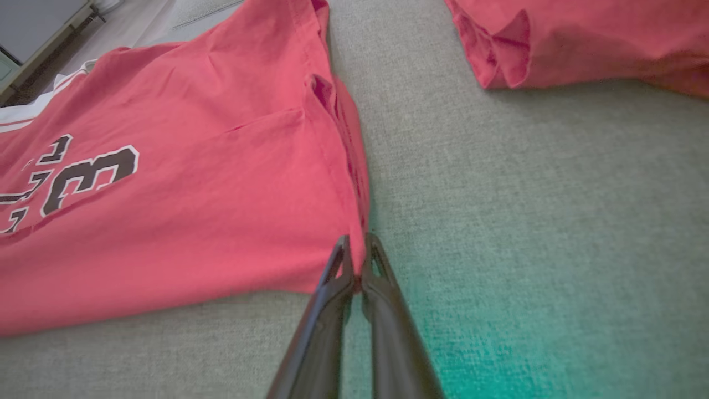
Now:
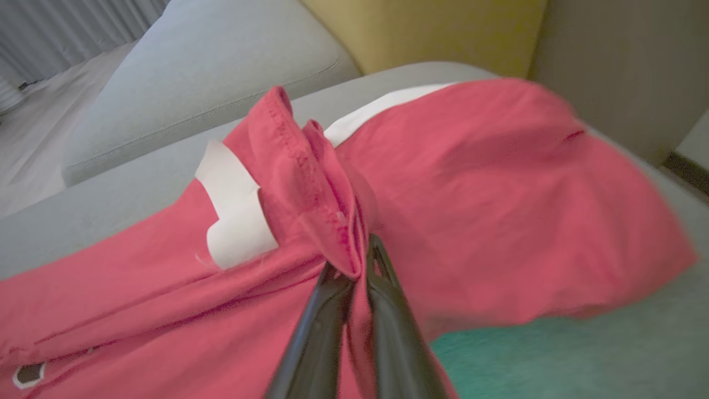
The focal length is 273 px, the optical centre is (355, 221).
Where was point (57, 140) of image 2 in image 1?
[153, 36]
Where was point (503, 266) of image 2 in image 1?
[638, 25]
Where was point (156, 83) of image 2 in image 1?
out of view
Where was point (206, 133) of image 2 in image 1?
out of view
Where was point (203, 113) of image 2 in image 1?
out of view
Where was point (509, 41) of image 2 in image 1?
out of view
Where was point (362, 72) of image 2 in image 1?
out of view
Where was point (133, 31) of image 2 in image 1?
out of view
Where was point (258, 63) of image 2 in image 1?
out of view
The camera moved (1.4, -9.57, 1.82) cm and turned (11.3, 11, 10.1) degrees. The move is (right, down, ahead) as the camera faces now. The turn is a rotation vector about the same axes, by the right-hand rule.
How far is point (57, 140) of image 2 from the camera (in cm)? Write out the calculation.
In image 1: (153, 36)
Lens distortion: too large to triangulate
Estimated depth ≈ 139.4 cm
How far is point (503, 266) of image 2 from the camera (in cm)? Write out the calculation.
In image 1: (638, 25)
Lens distortion: too large to triangulate
Estimated depth ≈ 12.1 cm
